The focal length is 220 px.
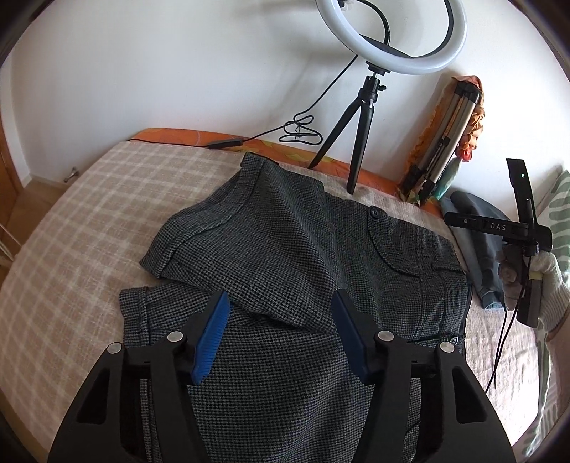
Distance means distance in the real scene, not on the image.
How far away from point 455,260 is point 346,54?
0.393 metres

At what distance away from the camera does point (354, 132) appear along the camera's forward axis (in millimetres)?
393

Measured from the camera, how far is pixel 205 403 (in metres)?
0.122

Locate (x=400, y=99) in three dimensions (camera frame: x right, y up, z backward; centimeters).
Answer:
(23.3, 26.6, -32.0)

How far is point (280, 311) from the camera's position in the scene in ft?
0.556

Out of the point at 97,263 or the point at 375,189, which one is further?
the point at 375,189

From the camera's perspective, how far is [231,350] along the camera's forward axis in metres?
0.154

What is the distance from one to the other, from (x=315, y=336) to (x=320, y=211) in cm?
15.8

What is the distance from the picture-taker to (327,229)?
26.0 cm

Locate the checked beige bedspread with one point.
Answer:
[78, 228]

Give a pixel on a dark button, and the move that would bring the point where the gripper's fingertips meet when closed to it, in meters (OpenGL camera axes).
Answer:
[374, 213], offset (0.137, 0.069, -0.173)

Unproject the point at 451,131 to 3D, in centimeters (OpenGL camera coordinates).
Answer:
(32.3, 19.8, -28.8)

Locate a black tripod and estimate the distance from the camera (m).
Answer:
(363, 121), 0.301 m

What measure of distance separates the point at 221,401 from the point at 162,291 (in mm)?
108

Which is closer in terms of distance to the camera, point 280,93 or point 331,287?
point 331,287

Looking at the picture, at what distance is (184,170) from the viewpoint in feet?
1.061

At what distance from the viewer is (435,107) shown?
30.4 cm

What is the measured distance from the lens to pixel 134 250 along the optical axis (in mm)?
213

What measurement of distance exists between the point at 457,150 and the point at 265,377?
0.482 meters
